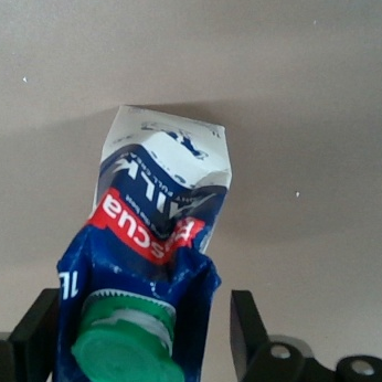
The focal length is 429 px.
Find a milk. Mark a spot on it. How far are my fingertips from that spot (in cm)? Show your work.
Where the fingertips would meet: at (145, 325), depth ~ 16.4 cm
Milk: at (157, 204), depth ~ 17.7 cm
Ahead = object depth - fingertip depth = 17.7 - 16.4 = 1.3 cm
Right of the fingertips ~ 0.4 cm
Down from the fingertips ~ -4.5 cm
Distance = sqrt(ahead**2 + right**2 + down**2) = sqrt(1.3**2 + 0.4**2 + (-4.5)**2) = 4.7 cm
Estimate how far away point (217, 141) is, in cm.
26.1
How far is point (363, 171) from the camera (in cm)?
31.5
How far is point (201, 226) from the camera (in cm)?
16.4
